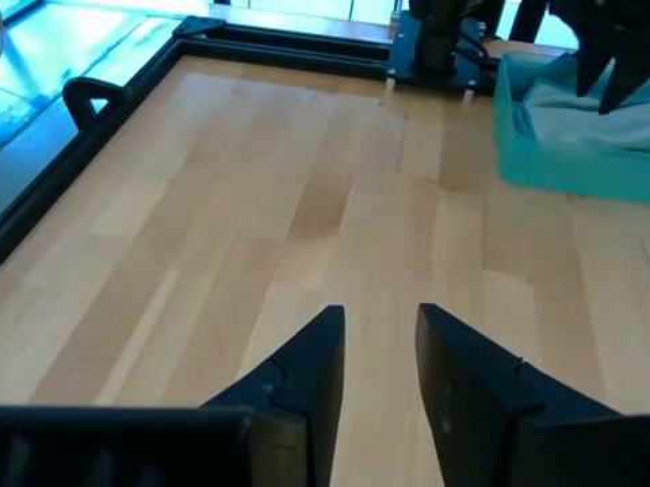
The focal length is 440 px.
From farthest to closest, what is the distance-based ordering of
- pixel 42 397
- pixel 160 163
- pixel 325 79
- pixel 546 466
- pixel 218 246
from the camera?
pixel 325 79, pixel 160 163, pixel 218 246, pixel 42 397, pixel 546 466

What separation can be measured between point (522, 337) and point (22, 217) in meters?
0.470

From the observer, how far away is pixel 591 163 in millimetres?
439

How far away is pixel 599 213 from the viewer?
1.497ft

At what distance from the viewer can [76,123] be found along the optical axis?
55.1 cm

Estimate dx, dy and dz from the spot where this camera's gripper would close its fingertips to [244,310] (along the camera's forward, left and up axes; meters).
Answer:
(0.266, 0.083, -0.037)

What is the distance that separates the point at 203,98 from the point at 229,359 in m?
0.383

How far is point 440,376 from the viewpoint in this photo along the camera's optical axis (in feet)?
0.277

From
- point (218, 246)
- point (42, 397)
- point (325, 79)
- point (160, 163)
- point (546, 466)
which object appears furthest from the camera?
point (325, 79)

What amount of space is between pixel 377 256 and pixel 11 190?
391 millimetres

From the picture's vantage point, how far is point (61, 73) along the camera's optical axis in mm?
2227

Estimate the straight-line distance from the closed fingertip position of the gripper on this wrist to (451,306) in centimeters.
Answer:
28.9

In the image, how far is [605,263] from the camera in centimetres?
41.1

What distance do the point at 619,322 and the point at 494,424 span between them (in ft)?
1.269

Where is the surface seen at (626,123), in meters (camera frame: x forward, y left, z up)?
(0.510, -0.362, 0.144)

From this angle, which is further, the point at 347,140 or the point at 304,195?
the point at 347,140

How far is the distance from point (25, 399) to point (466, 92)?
0.582 m

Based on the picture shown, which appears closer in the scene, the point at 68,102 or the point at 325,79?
the point at 68,102

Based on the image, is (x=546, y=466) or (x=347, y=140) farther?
(x=347, y=140)

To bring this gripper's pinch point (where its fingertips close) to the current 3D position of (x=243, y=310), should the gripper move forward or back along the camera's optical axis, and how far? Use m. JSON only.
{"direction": "forward", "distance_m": 0.266}

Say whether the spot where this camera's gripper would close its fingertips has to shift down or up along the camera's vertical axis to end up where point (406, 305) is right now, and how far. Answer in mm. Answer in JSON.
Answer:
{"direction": "down", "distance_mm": 33}

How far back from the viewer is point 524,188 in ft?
1.577

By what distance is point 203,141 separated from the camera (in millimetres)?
529

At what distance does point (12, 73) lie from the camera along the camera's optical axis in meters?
2.218

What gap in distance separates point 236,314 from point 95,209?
0.202 meters

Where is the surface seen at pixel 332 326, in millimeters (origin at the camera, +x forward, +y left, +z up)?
(89, -2, -17)

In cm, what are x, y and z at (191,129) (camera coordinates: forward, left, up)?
(54.4, 16.3, 14.0)
